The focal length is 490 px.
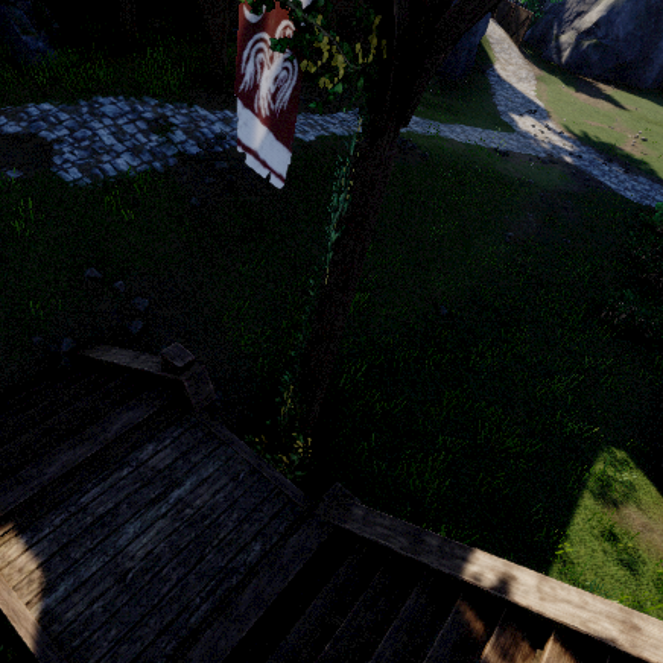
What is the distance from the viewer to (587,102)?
3368 cm

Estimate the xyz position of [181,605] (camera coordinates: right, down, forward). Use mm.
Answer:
(-1516, 2738, 4608)

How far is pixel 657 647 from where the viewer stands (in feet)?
12.2

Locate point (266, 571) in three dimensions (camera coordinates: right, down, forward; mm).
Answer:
(-702, 2494, 4904)

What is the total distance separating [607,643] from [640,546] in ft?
21.9

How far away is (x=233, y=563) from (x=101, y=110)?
10686 millimetres

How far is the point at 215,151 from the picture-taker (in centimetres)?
1143

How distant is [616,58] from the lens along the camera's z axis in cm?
3835

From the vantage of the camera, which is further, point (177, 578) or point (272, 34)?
point (177, 578)

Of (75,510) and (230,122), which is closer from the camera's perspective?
(75,510)

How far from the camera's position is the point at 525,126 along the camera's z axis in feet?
89.6

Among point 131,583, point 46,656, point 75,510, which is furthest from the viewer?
point 75,510

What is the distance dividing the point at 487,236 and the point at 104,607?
49.0 ft

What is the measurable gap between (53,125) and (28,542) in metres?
9.38

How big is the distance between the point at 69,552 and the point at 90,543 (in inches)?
8.4

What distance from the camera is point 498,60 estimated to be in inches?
1407

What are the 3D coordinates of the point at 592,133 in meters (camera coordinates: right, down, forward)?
(14.03, -10.80, 28.68)

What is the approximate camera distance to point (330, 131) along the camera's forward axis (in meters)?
14.3

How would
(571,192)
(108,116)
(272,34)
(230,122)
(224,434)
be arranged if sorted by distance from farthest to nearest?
(571,192), (230,122), (108,116), (224,434), (272,34)

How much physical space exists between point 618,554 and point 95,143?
1308 cm

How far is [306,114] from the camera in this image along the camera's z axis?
14.9 meters

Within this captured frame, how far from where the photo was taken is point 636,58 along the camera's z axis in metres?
38.5

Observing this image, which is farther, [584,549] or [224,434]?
[584,549]
